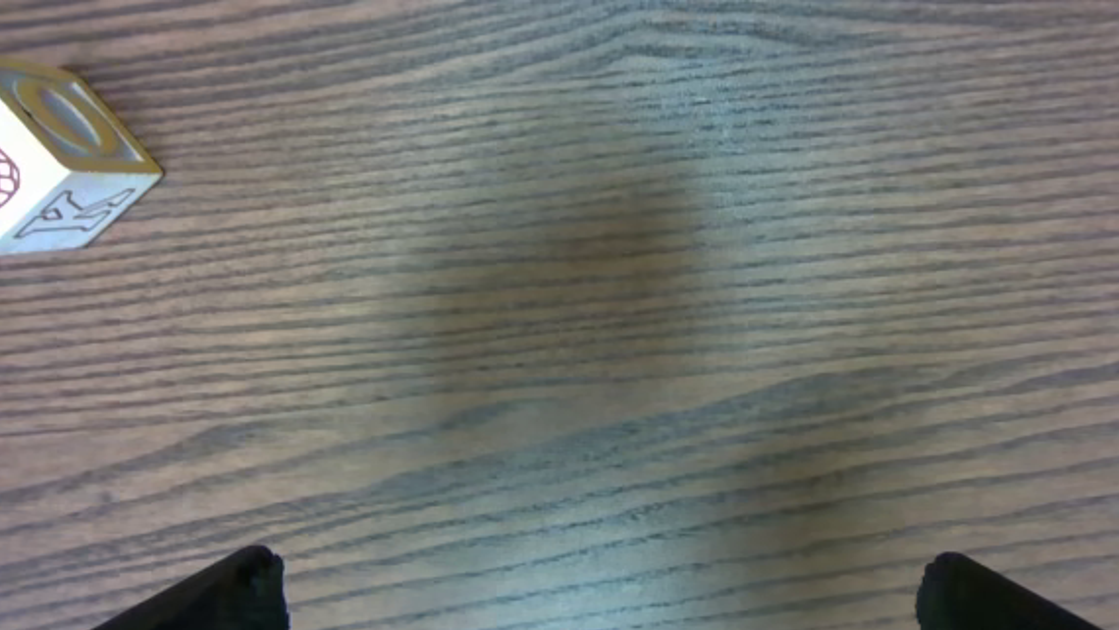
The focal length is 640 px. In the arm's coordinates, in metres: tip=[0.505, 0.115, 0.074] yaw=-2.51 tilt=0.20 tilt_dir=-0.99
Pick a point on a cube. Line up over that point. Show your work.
Cube: at (75, 167)
Going straight down, the gripper lands at: (614, 418)
Error right in the image ≈ -0.112 m
Error up in the image ≈ 0.062 m
Image right, in the arm's axes = (cos(yaw), sin(yaw)) = (cos(-2.51), sin(-2.51)) = (-0.807, -0.590)
Image up, in the arm's axes = (-sin(yaw), cos(yaw)) = (0.590, -0.807)
Move = error right · image right + error up · image up = -0.112 · (-0.807, -0.590) + 0.062 · (0.590, -0.807) = (0.127, 0.016) m
Target = tip + move = (0.505, 0.115) + (0.127, 0.016) = (0.632, 0.131) m
Length of the move = √(0.127² + 0.016²) = 0.128 m
Lined up to begin with (within 0.02 m)? 0.128 ≥ 0.02, so no
